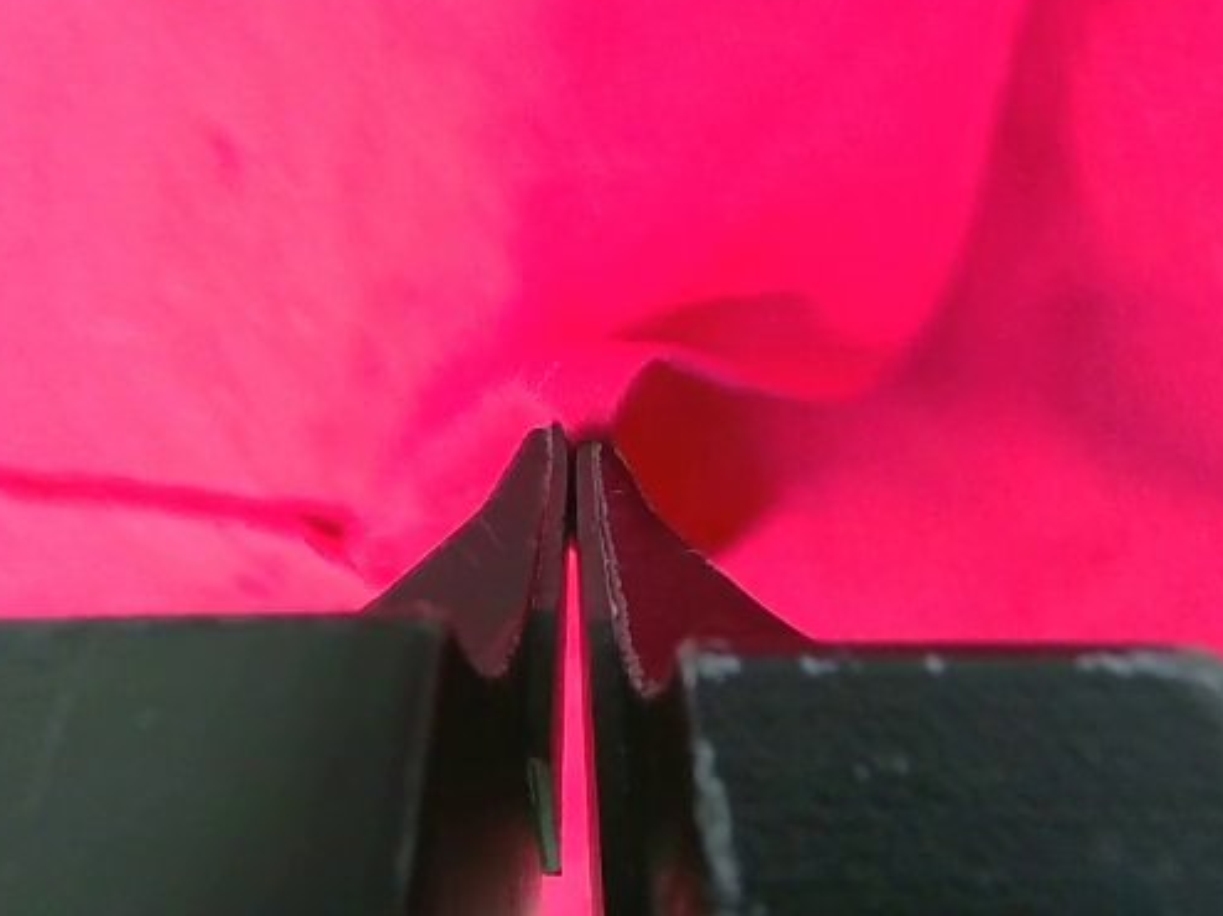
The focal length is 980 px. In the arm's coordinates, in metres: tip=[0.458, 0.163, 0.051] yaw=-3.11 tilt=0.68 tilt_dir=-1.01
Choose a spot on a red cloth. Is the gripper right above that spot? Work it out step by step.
Red cloth: at (283, 112)
Spot straight below the gripper: (642, 387)
Offset right in the image ≈ -0.074 m
Offset up in the image ≈ 0.047 m
Image right, in the arm's axes = (cos(yaw), sin(yaw)) = (cos(-3.11), sin(-3.11)) = (-1.000, -0.032)
Image up, in the arm's axes = (-sin(yaw), cos(yaw)) = (0.032, -1.000)
Move = offset right × image right + offset up × image up = -0.074 × (-1.000, -0.032) + 0.047 × (0.032, -1.000) = (0.076, -0.045) m
Target = tip + move = (0.458, 0.163) + (0.076, -0.045) = (0.534, 0.118) m
Distance to move = √(0.076² + (-0.045)²) = 0.088 m
Lined up (within 0.02 m)? 0.088 ≥ 0.02, so no
